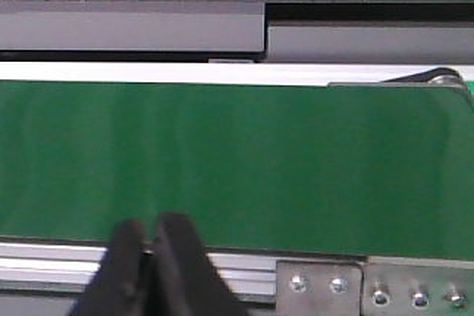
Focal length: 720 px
* **hand lateral shift for the bracket (mm):** 65 right
* **the bracket above/below tool axis (wrist cam) (mm):** 113 down
* **fingertip approach distance the bracket (mm):** 146
